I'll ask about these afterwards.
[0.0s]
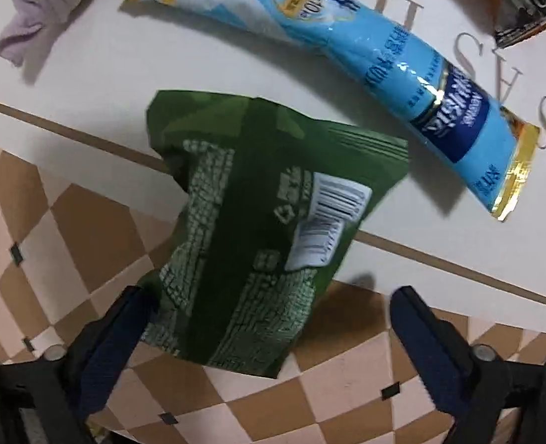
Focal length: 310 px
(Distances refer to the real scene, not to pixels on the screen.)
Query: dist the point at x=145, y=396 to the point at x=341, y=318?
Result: 11.1 cm
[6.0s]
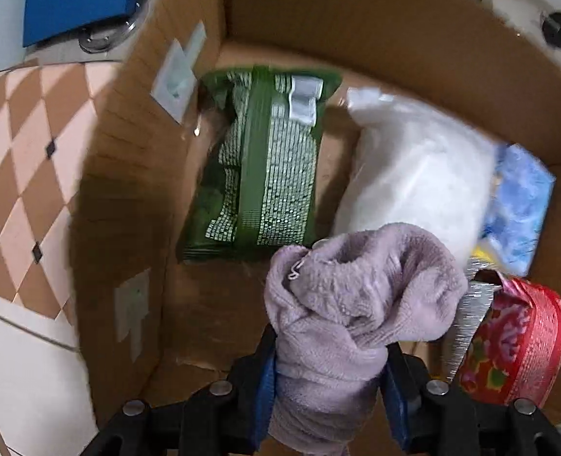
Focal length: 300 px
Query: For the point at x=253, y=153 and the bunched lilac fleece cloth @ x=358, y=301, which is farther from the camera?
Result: The point at x=253, y=153
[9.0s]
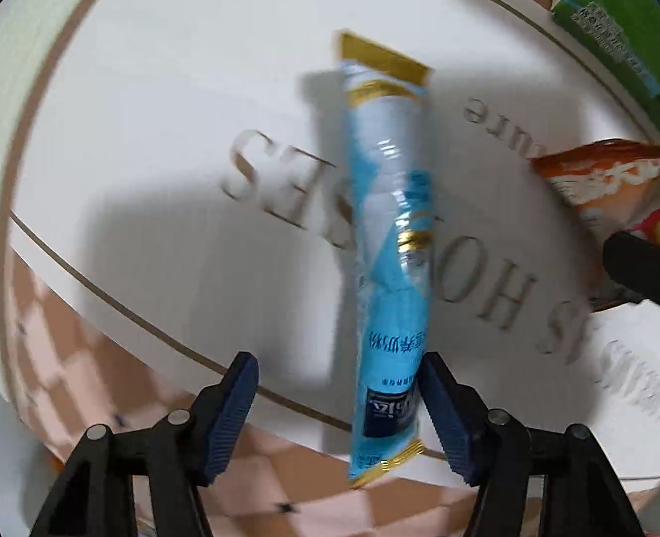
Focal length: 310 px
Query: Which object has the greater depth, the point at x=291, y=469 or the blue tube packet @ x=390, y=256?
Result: The point at x=291, y=469
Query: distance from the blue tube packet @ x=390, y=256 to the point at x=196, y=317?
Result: 8.5 cm
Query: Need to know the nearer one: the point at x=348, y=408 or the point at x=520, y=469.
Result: The point at x=520, y=469
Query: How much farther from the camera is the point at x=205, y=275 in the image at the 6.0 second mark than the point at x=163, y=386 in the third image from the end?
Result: 6.0 cm
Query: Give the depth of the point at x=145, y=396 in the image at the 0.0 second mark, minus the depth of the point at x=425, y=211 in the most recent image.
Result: 5.5 cm
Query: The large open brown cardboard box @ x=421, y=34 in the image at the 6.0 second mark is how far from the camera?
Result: 12.3 cm
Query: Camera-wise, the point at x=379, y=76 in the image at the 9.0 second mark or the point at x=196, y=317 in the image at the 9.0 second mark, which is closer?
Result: The point at x=379, y=76 in the image at the 9.0 second mark
